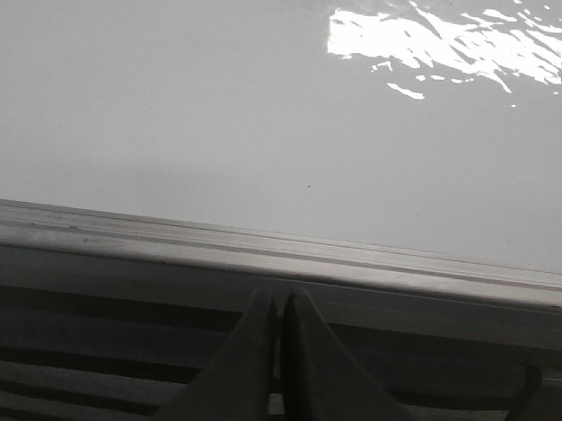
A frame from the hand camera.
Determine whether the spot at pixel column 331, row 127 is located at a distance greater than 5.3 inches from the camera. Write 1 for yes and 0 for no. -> 1
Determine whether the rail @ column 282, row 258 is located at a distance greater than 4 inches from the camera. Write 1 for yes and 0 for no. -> 1
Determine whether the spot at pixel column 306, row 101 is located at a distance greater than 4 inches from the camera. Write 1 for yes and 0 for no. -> 1
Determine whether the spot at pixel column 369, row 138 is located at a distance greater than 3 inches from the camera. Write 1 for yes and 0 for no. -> 1
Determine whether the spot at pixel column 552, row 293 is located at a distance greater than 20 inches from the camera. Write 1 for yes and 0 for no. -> 0
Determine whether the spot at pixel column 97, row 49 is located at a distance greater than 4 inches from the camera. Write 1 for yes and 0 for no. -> 1
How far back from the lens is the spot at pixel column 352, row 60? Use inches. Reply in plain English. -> The distance between the lens and the spot at pixel column 352, row 60 is 8.2 inches.
